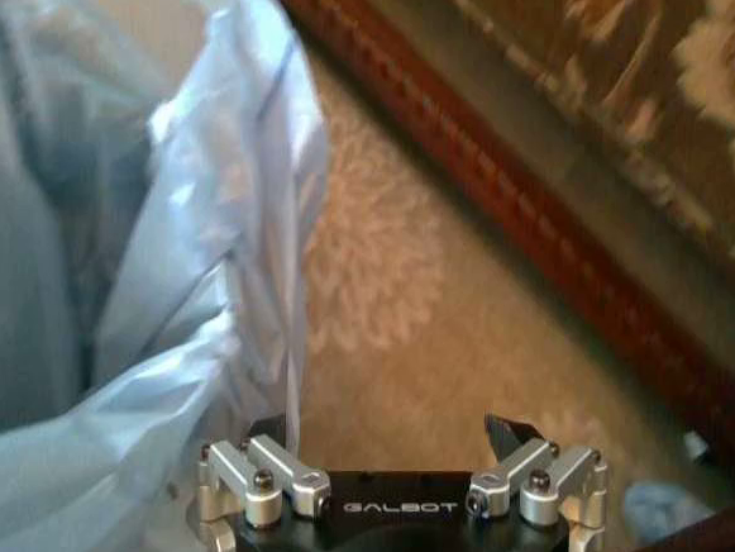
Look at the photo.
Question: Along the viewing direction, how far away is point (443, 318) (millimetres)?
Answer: Close to 623 millimetres.

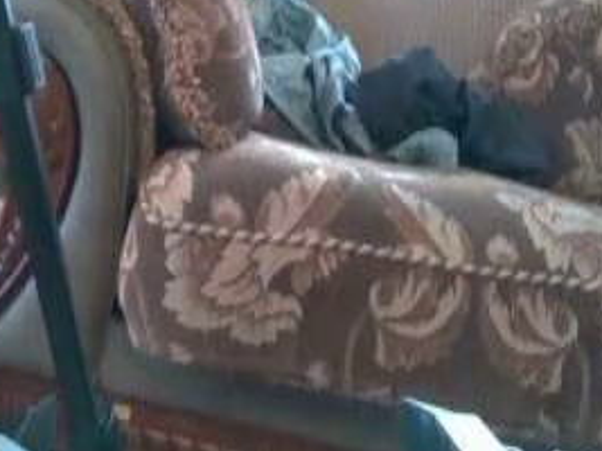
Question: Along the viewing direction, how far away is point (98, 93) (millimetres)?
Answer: Close to 1009 millimetres.

